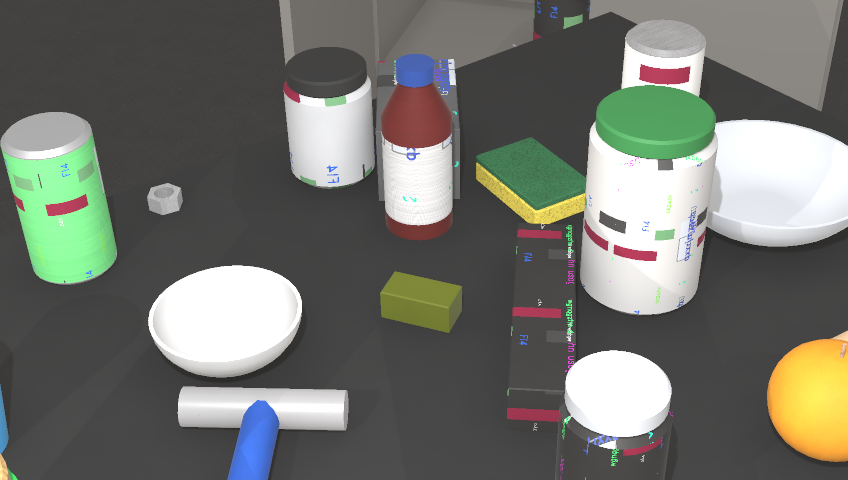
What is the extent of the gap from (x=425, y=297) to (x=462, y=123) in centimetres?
29.7

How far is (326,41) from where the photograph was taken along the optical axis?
1659 mm

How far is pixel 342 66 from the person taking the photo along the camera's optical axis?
1001 mm

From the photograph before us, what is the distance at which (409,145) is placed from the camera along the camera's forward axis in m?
0.924

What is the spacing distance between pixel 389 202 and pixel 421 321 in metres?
0.128

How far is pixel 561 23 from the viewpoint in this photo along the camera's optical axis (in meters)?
1.904

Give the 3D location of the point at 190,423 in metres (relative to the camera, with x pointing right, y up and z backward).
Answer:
(-0.155, -0.122, -0.793)

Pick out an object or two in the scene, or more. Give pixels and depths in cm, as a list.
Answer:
- block [421,301]: 87.2 cm
- hammer [261,419]: 77.4 cm

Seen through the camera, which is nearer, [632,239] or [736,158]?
[632,239]

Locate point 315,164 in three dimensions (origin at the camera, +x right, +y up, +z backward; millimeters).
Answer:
(-93, 64, -1021)

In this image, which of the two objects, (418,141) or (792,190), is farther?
(792,190)

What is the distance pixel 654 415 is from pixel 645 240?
0.216 m

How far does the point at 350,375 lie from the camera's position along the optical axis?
84.4 cm

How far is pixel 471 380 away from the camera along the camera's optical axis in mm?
838

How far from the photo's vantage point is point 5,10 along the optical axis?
3442 millimetres

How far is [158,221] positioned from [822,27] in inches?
41.09

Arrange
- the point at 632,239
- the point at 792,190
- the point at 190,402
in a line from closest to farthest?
the point at 190,402, the point at 632,239, the point at 792,190

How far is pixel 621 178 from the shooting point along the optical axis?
2.704 feet
